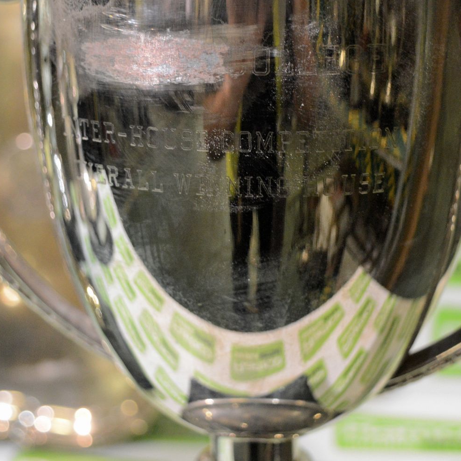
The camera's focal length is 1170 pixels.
[INFO] sensor-to-point at (225, 238) distance: 292 mm
[INFO] camera depth of the trophy stem seen at (252, 450): 335 mm
[INFO] range to the point at (207, 222): 292 mm
